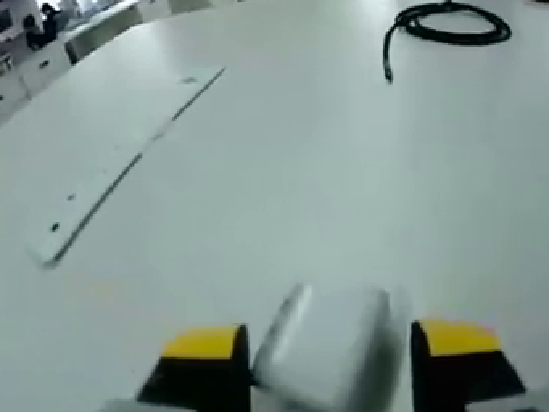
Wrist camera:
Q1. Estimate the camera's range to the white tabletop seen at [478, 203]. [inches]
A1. approx. 6.4 in

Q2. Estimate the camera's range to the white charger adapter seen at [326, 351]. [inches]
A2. approx. 3.8 in

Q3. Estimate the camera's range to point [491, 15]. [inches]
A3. approx. 13.1 in

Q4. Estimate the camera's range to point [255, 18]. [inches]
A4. approx. 22.2 in

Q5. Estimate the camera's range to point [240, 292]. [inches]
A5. approx. 6.5 in

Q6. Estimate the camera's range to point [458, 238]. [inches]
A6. approx. 6.0 in

